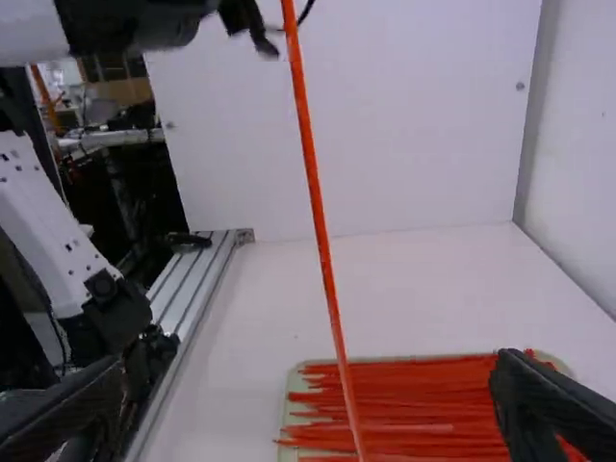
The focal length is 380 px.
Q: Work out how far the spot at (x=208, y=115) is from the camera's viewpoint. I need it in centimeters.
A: It's 80 cm away.
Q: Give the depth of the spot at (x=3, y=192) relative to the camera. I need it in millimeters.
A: 357 mm from the camera.
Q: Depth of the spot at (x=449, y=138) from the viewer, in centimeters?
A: The depth is 81 cm.
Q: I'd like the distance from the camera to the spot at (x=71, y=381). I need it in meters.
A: 0.08 m, roughly.
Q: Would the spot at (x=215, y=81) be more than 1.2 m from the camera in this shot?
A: No.
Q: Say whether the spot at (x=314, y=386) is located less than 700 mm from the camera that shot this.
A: Yes.
